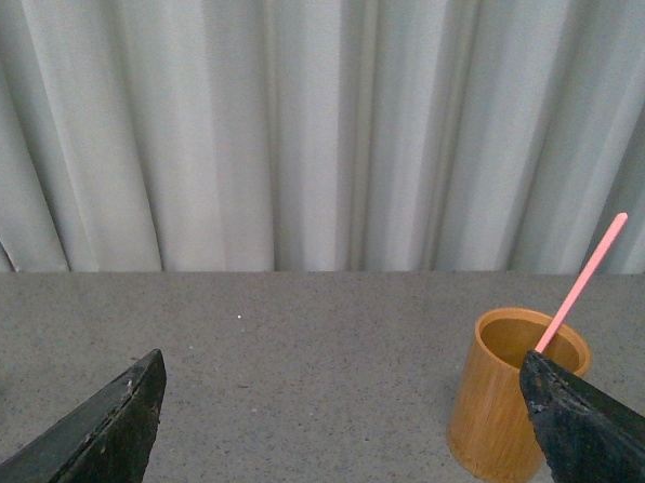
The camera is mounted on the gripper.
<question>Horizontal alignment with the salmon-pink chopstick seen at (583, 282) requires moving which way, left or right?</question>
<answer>Right, I think.</answer>
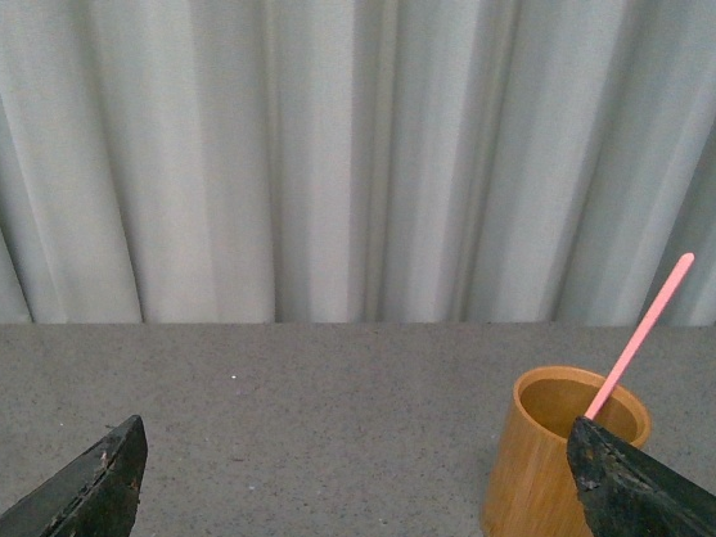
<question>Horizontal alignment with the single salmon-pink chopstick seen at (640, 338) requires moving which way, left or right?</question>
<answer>Right, I think.</answer>
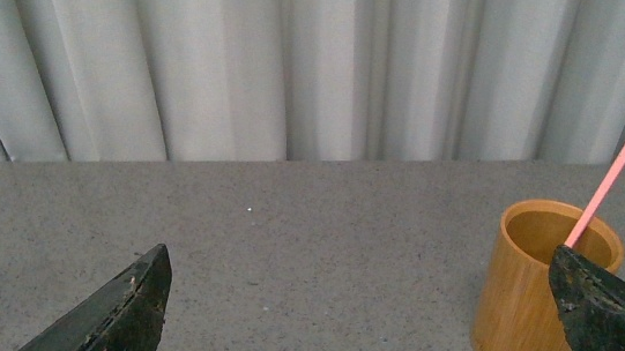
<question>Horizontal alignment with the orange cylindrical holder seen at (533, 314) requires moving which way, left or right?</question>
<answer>Right, I think.</answer>
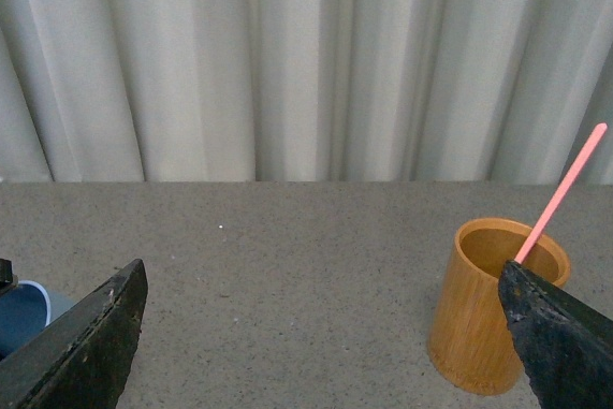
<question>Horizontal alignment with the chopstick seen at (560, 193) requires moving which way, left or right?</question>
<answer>Right, I think.</answer>
